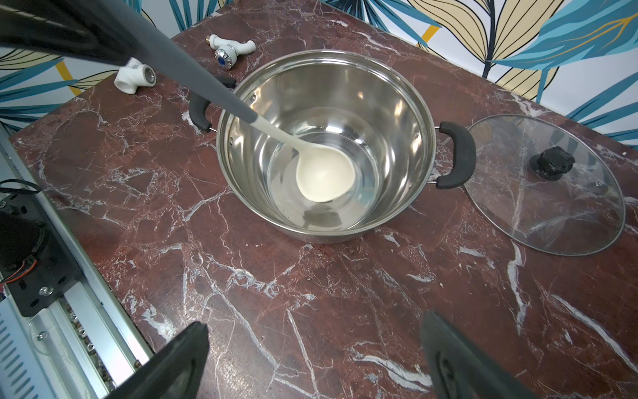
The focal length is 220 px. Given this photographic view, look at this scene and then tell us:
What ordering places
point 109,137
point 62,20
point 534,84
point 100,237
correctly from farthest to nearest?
point 534,84 > point 109,137 > point 100,237 > point 62,20

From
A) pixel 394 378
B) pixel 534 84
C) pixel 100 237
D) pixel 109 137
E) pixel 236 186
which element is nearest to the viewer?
pixel 236 186

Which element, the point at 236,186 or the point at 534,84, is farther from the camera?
the point at 534,84

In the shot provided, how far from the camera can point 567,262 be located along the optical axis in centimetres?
31.6

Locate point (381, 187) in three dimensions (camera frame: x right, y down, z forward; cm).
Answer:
(10.7, -1.3, 34.8)

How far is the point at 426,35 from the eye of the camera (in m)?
0.515

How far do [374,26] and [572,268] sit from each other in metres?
0.575

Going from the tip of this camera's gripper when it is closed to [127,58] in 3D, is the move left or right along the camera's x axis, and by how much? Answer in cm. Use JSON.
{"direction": "left", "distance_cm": 9.1}

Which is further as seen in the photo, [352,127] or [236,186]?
[352,127]

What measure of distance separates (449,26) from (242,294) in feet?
2.060

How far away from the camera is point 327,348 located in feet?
0.914

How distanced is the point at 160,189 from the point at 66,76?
15.02 inches

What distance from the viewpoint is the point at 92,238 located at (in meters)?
0.340

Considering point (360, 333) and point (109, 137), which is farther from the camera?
point (109, 137)

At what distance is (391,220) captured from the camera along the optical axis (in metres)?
0.344

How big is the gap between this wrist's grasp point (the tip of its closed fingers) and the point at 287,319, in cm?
22.3

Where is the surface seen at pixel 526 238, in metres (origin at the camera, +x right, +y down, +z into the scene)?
(0.314, 0.058, 0.330)

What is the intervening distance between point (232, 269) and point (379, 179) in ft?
0.832

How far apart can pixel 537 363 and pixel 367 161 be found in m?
0.320

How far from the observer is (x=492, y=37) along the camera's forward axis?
0.443m

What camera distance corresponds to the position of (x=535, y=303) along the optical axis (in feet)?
0.971

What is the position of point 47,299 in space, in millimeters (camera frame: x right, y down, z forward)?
(-354, 129, 297)

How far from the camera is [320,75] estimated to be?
1.125 feet

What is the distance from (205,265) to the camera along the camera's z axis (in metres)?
0.321

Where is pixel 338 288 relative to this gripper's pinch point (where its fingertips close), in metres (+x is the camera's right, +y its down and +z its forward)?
(0.034, 0.068, 0.212)

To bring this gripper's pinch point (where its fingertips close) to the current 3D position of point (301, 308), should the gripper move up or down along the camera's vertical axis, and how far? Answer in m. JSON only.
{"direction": "down", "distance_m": 0.089}

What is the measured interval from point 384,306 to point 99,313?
14.97 inches
